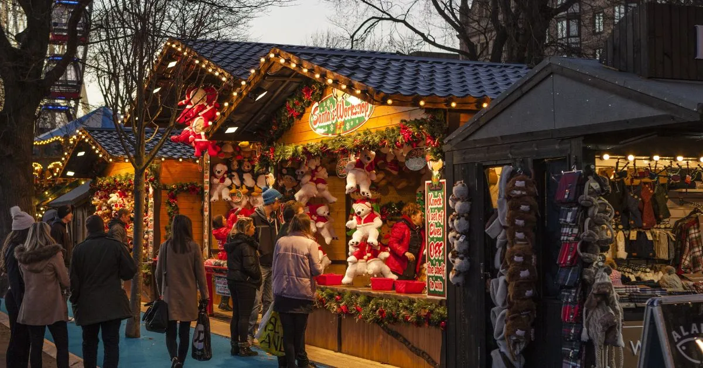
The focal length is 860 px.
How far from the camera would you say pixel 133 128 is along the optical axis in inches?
492

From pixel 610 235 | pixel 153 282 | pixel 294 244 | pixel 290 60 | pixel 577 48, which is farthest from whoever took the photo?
pixel 577 48

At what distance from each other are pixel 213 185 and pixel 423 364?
7387mm

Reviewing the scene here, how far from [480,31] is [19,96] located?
49.3ft

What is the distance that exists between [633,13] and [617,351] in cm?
284

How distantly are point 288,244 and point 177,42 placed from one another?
809 cm

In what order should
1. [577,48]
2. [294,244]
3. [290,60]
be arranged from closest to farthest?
[294,244] → [290,60] → [577,48]

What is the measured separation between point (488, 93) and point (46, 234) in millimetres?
4789

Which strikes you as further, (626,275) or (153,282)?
(153,282)

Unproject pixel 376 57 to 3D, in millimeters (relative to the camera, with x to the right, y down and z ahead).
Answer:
(336, -1672, 11312)

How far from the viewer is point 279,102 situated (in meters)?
13.1

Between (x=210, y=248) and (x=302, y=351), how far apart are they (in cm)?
743

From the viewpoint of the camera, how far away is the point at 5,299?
364 inches

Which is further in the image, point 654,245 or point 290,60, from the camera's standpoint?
point 290,60

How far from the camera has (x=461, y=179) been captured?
851 centimetres

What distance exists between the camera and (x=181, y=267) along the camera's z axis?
8.93 metres

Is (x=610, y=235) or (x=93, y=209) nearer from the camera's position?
(x=610, y=235)

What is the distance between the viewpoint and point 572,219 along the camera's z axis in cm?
678

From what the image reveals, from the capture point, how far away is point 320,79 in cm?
1045

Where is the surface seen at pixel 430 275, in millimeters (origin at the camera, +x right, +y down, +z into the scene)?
(863, 1004, 9398)

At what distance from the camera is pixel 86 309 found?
8109 mm

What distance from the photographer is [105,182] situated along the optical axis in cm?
2175

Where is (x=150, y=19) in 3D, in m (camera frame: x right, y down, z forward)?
(-2.92, -2.40, 12.48)
